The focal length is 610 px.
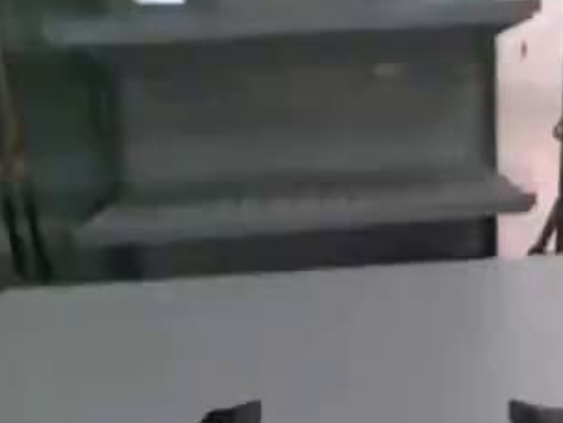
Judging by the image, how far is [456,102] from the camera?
4.859ft

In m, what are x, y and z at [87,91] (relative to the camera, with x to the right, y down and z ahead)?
(-0.416, -0.257, 1.416)

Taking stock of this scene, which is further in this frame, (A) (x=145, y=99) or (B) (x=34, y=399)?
(A) (x=145, y=99)

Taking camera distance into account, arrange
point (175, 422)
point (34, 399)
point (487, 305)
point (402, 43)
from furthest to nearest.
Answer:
point (402, 43)
point (487, 305)
point (34, 399)
point (175, 422)

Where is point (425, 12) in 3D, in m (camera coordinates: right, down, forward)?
(0.258, -0.353, 1.095)

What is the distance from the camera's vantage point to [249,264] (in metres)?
1.542

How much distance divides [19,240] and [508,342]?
0.906 m

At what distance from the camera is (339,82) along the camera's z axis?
1.483 metres

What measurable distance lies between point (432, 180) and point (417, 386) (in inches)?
38.15

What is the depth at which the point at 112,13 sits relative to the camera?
1492 millimetres

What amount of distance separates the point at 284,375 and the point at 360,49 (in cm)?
113.8

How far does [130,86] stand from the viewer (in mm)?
1505

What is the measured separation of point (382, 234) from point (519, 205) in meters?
0.411

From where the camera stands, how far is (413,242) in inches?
59.77

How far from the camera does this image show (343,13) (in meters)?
1.100

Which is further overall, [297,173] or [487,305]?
[297,173]

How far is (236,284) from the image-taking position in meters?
0.661

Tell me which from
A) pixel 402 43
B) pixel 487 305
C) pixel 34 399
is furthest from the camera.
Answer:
pixel 402 43

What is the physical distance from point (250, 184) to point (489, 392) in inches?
41.99

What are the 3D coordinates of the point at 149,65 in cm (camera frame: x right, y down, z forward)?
(-30.0, -33.3, 149.4)

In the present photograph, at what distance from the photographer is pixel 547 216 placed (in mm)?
1537

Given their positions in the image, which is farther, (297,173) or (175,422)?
(297,173)

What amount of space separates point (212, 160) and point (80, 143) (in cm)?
31.4
